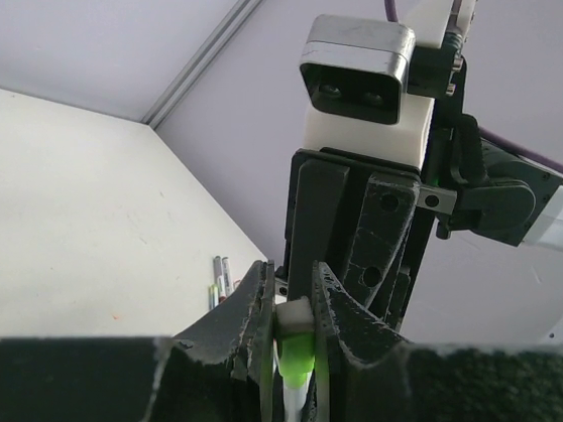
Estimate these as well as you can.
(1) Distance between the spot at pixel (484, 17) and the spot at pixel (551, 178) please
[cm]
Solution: 53.8 centimetres
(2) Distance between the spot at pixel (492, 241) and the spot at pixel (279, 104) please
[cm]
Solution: 48.3 centimetres
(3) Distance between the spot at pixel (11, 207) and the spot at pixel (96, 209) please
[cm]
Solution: 10.6 centimetres
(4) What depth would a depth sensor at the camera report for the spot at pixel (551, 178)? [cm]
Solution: 25.9 centimetres
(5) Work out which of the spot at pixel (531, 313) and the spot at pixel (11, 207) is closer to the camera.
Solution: The spot at pixel (11, 207)
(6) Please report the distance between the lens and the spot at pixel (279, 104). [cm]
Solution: 81.0 centimetres
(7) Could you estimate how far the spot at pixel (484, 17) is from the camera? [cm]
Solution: 66.7 centimetres
